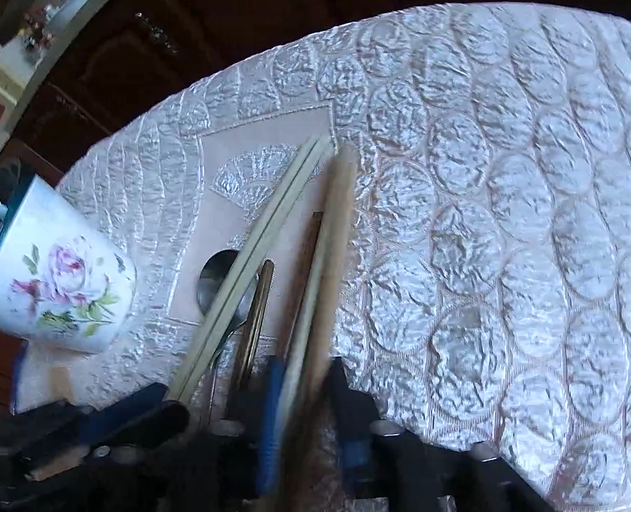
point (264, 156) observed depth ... 18.7 centimetres.
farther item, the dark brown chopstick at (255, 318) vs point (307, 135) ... Point (307, 135).
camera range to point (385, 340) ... 12.1 centimetres.
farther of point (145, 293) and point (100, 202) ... Point (100, 202).
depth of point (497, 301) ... 10.9 centimetres.
